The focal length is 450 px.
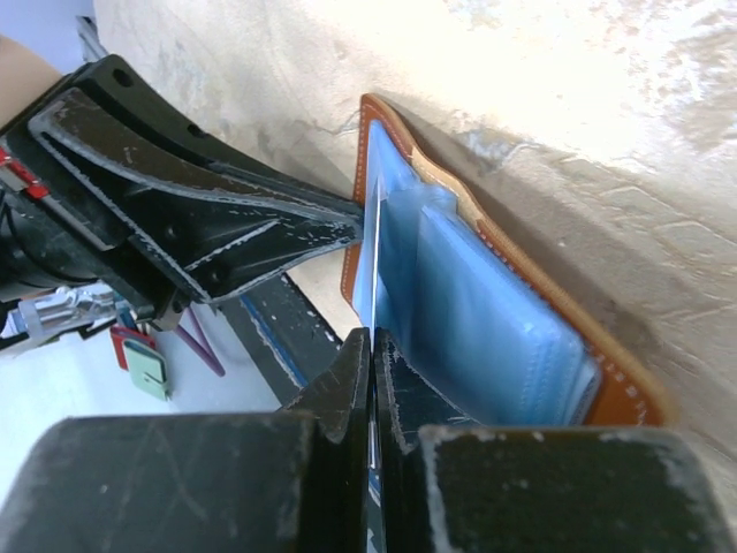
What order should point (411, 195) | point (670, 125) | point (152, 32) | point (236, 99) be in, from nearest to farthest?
1. point (670, 125)
2. point (411, 195)
3. point (236, 99)
4. point (152, 32)

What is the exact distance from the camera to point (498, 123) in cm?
14.1

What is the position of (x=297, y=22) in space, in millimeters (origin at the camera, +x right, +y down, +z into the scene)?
(-37, -121, 208)

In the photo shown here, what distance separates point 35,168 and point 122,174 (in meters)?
0.026

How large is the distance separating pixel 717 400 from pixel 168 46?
39.8 cm

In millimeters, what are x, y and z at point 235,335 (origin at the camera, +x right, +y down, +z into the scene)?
(-123, 45, 393)

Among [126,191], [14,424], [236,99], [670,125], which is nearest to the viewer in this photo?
[670,125]

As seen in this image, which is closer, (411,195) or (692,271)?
(692,271)

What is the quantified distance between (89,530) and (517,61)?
142 mm

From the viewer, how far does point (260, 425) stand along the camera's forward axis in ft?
0.110

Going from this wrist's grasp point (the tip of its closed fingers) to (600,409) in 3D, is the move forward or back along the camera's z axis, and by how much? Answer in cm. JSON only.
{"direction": "back", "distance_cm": 4.3}

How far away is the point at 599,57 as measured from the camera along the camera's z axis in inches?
4.45

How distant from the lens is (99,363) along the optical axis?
2.508 meters

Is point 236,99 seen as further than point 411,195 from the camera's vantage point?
Yes

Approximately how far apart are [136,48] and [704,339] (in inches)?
18.94

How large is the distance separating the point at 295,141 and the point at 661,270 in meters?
0.184

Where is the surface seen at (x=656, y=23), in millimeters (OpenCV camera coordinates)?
(63, -59, 102)

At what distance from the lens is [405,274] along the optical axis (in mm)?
144

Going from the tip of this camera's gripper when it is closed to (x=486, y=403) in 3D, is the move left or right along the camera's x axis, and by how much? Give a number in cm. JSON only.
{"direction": "right", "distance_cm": 3.2}

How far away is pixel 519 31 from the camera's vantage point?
0.127 metres

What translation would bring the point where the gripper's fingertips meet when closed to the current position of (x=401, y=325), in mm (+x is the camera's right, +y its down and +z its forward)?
(9, -4, 1)

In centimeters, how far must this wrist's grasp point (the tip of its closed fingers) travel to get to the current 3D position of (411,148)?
6.6

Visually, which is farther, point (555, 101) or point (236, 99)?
point (236, 99)

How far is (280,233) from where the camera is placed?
198mm

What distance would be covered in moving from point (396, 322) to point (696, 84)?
0.100 m

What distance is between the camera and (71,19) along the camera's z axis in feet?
1.770

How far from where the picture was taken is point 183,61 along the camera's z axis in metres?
0.329
